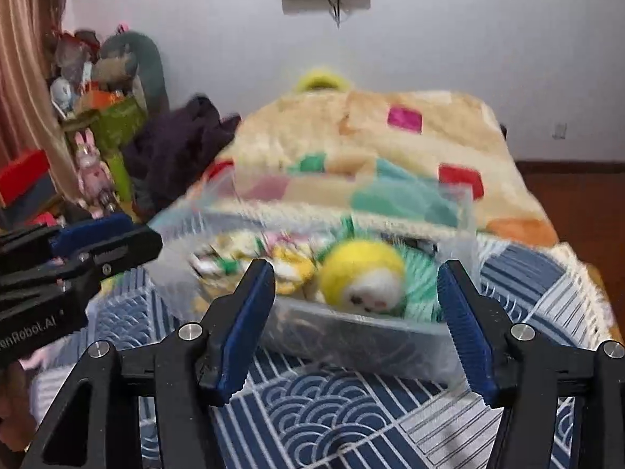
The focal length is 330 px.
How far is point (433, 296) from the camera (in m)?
0.189
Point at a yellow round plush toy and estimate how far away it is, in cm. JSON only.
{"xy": [361, 275], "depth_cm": 16.9}
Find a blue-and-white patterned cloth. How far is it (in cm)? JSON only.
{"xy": [320, 444], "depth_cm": 16.3}
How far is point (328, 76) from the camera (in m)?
1.513
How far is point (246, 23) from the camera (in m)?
1.419
